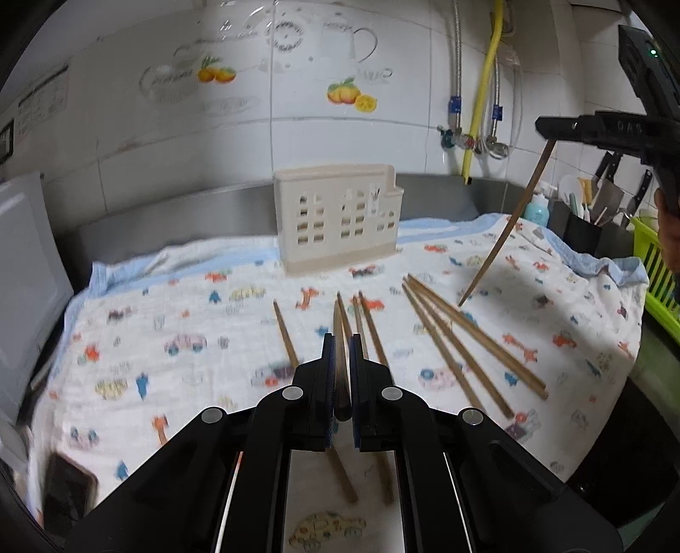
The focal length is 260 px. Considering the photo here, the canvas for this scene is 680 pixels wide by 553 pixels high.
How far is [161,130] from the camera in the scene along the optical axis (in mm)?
306

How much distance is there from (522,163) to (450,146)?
27.3 centimetres

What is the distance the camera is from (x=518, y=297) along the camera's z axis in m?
0.334

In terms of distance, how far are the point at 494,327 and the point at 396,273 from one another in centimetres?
16.3

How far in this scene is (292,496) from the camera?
5.13 inches

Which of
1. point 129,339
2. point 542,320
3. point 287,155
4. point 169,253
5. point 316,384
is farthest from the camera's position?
point 287,155

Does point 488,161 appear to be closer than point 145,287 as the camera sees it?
No

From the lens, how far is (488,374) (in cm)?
22.1

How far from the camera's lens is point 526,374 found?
0.211 meters

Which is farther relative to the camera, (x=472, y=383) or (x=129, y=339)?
(x=129, y=339)

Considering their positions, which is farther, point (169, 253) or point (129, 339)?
point (169, 253)

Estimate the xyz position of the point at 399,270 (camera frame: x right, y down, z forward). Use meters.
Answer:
(0.085, -0.007, 0.391)

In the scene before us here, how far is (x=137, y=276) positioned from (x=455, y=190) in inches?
27.22

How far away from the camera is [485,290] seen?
349 mm

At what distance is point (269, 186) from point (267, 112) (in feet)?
0.430

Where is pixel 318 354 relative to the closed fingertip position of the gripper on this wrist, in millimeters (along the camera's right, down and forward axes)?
(-25, 44, 120)

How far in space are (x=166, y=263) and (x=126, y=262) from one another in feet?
0.311

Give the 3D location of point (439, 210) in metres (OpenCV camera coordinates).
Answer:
(0.226, -0.153, 0.577)

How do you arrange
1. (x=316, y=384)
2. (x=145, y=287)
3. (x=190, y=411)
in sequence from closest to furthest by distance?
(x=316, y=384), (x=190, y=411), (x=145, y=287)

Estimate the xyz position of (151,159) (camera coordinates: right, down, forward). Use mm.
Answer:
(-324, -195, 323)

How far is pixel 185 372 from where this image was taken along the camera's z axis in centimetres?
21.4

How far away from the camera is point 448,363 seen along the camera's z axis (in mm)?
239

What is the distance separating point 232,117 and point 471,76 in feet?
1.790

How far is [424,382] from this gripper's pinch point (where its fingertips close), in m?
0.135

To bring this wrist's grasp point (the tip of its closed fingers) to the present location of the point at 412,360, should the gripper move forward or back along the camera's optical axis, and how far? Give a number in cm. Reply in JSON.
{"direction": "forward", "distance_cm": 11.4}

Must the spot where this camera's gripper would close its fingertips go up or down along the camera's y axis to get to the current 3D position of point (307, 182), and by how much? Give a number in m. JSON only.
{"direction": "up", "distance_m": 0.149}

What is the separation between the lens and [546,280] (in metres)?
0.373
